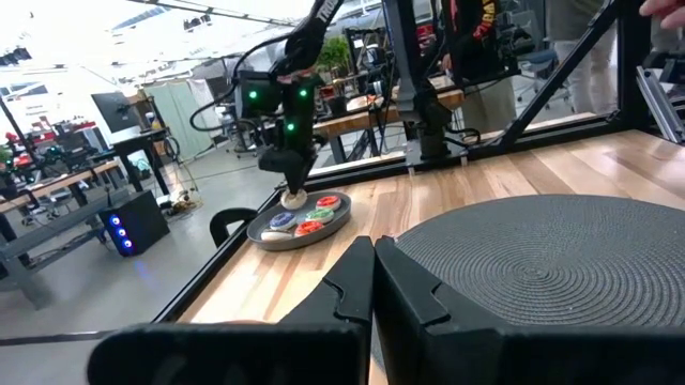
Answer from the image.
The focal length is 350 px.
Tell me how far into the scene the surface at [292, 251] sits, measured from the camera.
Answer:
568mm
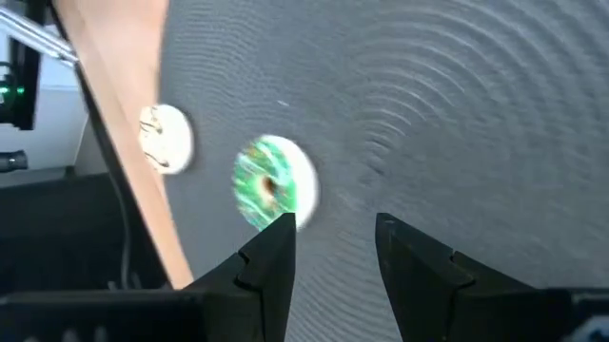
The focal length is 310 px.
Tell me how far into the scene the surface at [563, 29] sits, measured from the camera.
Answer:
85mm
